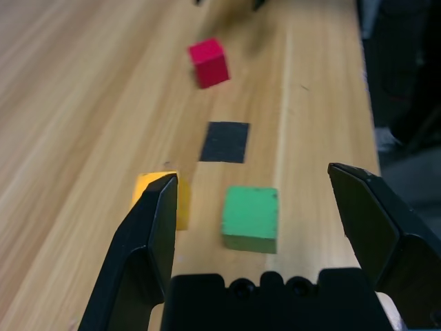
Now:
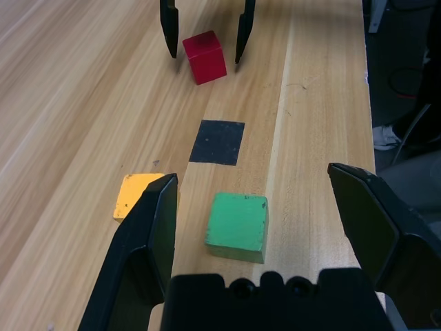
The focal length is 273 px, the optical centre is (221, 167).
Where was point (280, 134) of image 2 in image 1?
[284, 132]
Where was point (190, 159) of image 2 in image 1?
[200, 159]
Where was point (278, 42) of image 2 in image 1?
[277, 47]
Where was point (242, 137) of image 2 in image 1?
[248, 137]
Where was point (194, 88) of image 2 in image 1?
[200, 92]
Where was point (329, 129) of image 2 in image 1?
[331, 126]
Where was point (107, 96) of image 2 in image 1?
[115, 103]
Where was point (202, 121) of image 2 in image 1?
[209, 123]
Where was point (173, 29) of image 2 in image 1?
moved
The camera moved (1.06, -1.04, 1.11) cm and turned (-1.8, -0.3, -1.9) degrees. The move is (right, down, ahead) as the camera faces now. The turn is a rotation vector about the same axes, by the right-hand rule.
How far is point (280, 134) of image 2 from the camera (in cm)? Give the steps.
Same point in image 1: (284, 132)
Lens distortion: small
Without the rotation = (284, 132) rotated by (1.8, 0.3, 1.9) degrees = (287, 125)
Shift in y = 125 − 134 = -9 px, too small to triangulate
Depth ≈ 27.5 cm
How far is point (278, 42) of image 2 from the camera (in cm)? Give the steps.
Same point in image 1: (277, 47)
Lens distortion: small
Without the rotation = (277, 47) rotated by (1.8, 0.3, 1.9) degrees = (283, 38)
Shift in x = 283 − 278 = 5 px, too small to triangulate
Depth ≈ 35.3 cm
